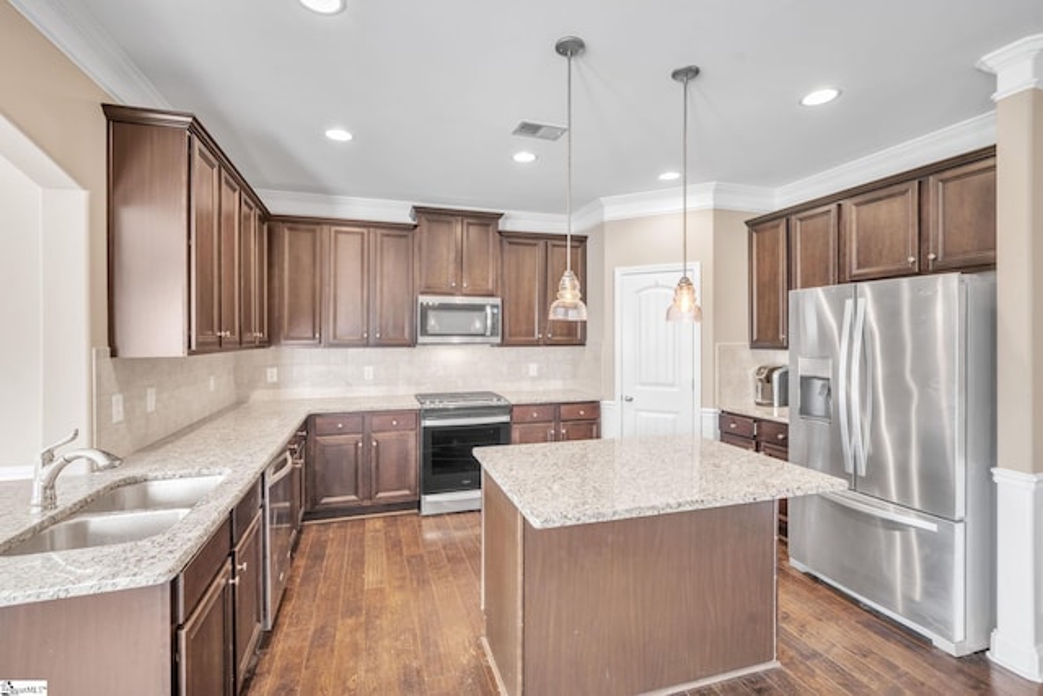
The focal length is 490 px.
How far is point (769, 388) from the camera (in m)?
3.88
